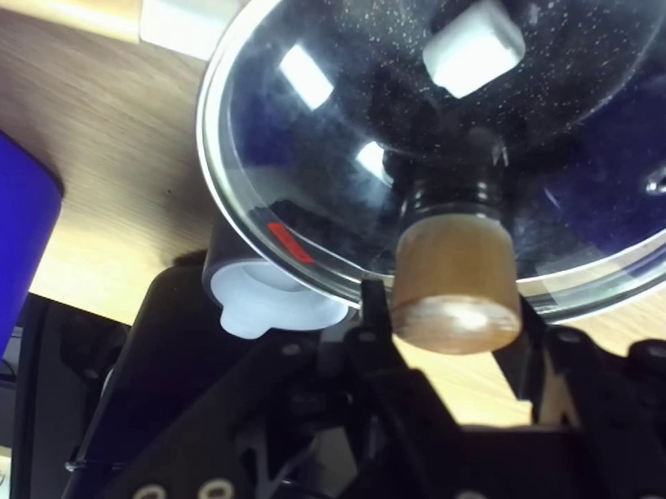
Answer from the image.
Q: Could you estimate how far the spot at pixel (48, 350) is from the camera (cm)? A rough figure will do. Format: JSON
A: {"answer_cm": 112}
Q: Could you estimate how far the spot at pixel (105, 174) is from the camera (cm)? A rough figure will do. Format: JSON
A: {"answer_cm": 34}
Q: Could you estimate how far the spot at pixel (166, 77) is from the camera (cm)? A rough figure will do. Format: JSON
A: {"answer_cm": 27}
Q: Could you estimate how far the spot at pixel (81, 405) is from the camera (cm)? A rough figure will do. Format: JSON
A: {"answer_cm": 119}
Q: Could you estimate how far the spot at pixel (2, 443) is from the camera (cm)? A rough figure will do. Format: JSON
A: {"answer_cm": 150}
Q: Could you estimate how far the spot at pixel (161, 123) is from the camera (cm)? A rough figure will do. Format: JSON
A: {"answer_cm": 29}
